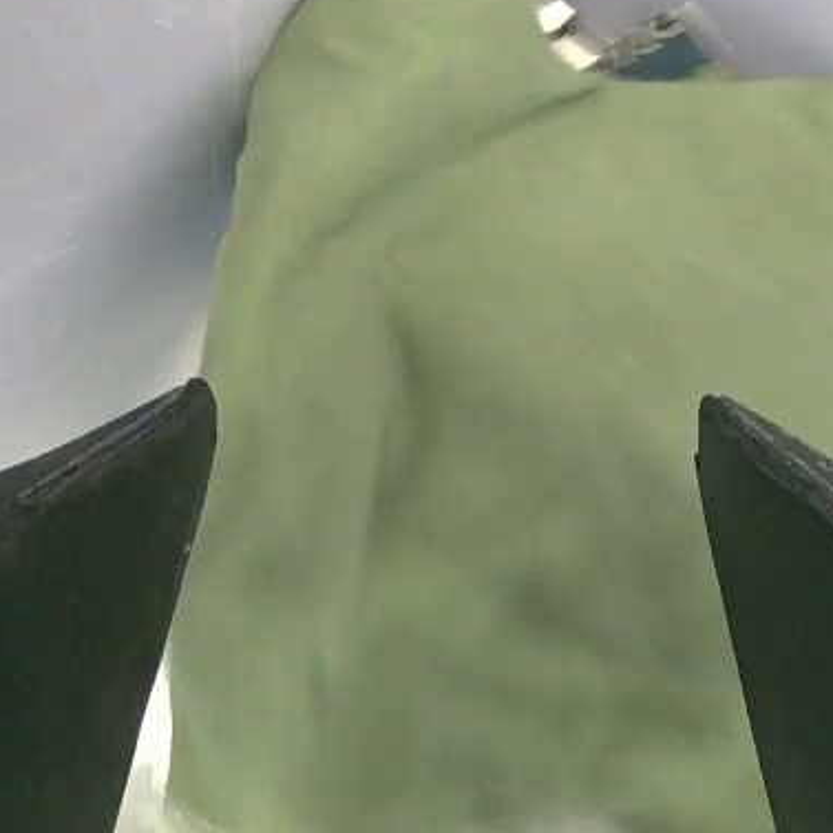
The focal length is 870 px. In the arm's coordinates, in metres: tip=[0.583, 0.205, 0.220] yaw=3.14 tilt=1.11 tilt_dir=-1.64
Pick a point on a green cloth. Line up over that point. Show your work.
Green cloth: at (498, 264)
Where the gripper would land: (427, 444)
Error right in the picture ≈ 0.018 m
Error up in the picture ≈ 0.050 m
Picture right, in the arm's axes = (cos(yaw), sin(yaw)) = (cos(3.14), sin(3.14)) = (-1.000, 0.002)
Picture up, in the arm's axes = (-sin(yaw), cos(yaw)) = (-0.002, -1.000)
Move = error right × picture right + error up × picture up = 0.018 × (-1.000, 0.002) + 0.050 × (-0.002, -1.000) = (-0.018, -0.050) m
Goal = tip + move = (0.583, 0.205) + (-0.018, -0.050) = (0.565, 0.155) m
Distance to move = √((-0.018)² + (-0.050)²) = 0.053 m
Lined up to begin with (within 0.02 m)? 0.053 ≥ 0.02, so no
